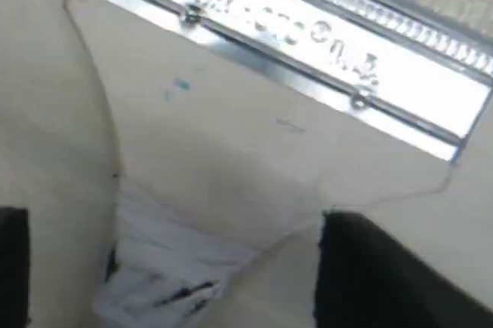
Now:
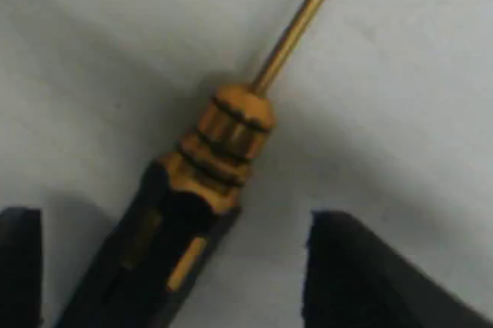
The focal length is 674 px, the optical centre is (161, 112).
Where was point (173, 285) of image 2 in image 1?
out of view
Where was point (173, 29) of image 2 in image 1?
out of view
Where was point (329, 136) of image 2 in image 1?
out of view
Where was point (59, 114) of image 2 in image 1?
out of view
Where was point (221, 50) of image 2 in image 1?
out of view
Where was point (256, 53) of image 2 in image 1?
out of view
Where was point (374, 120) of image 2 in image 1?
out of view
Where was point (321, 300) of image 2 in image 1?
on the gripper
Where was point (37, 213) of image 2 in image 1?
on the gripper
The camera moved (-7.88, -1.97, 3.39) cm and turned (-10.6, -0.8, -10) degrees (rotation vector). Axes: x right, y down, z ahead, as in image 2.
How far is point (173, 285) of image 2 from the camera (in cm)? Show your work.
Same point in image 1: out of view, so can't triangulate
Depth by eye ≈ 12.4 cm
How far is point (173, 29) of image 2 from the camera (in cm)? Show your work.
Same point in image 1: out of view, so can't triangulate
Depth by eye ≈ 12.4 cm
